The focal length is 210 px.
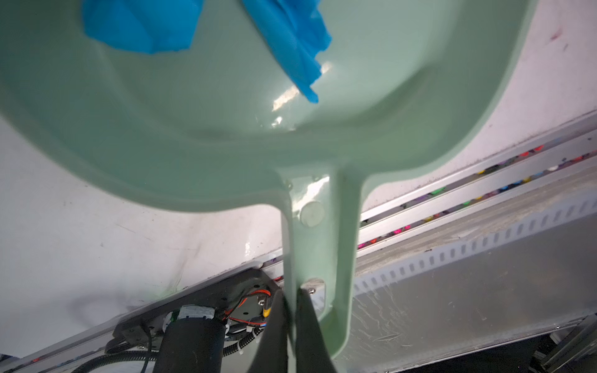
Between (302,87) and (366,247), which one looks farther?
(366,247)

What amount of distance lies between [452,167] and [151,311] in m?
0.310

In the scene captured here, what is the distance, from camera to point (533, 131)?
145 millimetres

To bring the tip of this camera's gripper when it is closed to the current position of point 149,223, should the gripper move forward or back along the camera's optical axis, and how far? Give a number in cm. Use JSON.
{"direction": "forward", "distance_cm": 6.5}

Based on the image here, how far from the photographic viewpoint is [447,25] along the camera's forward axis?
86 millimetres

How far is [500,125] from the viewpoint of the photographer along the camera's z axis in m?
0.139

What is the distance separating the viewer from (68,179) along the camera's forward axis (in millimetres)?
131

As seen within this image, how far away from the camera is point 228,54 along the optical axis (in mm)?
83

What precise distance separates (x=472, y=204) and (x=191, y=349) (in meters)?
0.282

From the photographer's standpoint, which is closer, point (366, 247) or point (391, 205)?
point (391, 205)

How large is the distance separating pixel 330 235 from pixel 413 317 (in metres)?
0.340

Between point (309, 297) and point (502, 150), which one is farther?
point (502, 150)

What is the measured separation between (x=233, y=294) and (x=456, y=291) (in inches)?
11.56

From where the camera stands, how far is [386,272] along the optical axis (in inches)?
9.31

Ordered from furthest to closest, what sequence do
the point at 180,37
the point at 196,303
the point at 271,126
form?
the point at 196,303
the point at 271,126
the point at 180,37

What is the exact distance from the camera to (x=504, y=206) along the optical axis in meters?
0.190

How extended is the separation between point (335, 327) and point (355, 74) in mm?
106

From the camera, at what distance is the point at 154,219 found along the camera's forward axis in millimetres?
156

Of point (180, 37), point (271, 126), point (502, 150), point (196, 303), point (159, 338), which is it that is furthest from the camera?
point (196, 303)

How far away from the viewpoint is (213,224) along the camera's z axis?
16.6 centimetres

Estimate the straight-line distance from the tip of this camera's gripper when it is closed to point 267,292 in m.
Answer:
0.126

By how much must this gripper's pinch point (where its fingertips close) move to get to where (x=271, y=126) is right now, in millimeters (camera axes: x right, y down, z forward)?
(-9, -76, 2)

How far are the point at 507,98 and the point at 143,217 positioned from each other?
25.4 cm

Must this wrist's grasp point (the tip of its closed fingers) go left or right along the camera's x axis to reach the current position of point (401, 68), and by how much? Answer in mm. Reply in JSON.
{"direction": "right", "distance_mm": 50}

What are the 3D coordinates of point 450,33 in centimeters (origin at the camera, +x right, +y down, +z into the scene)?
(6.5, -5.8, 8.6)

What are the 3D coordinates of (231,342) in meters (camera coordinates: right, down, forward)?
(-0.089, 0.215, 0.306)

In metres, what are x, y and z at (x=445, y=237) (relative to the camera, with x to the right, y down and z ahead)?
(0.153, 0.050, 0.210)
